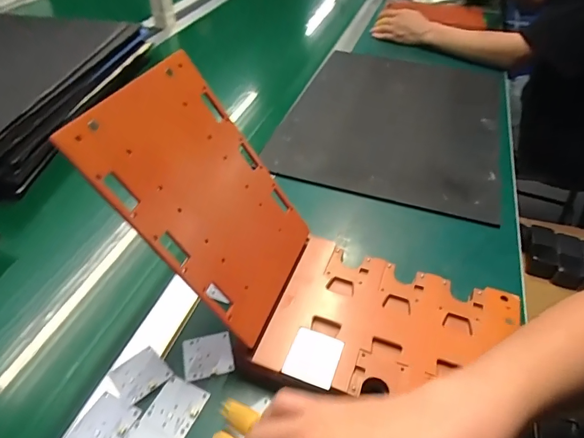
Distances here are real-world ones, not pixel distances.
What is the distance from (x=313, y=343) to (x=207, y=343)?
11.3cm

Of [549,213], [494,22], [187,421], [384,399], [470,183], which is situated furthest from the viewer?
[549,213]

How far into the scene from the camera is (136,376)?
39.0 cm

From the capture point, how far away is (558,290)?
0.885 meters

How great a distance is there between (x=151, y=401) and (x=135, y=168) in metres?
0.217

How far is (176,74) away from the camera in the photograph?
0.364 m

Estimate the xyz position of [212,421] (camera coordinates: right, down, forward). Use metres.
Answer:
(-0.072, 0.183, 0.367)

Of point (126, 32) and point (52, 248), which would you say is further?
point (126, 32)

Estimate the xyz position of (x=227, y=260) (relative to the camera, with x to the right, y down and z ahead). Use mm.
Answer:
(-58, 37, 364)

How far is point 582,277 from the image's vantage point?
86.3 centimetres

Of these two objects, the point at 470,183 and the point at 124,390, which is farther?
the point at 470,183

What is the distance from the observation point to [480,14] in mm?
1125

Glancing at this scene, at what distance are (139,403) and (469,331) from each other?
320mm

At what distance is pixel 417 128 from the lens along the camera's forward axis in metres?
0.858

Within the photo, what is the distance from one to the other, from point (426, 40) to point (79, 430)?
965 millimetres

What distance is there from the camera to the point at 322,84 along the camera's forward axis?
0.864m

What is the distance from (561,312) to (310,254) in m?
0.239

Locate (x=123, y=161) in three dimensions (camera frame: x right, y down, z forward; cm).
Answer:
(-12.7, -4.4, 30.6)

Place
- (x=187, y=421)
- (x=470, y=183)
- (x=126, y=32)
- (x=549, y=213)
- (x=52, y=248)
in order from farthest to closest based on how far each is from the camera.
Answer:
(x=549, y=213) → (x=126, y=32) → (x=470, y=183) → (x=52, y=248) → (x=187, y=421)

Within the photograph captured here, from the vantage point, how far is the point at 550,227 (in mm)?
1007

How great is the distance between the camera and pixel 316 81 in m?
0.864

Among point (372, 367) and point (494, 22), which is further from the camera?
point (494, 22)

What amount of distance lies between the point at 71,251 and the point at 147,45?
20.23 inches
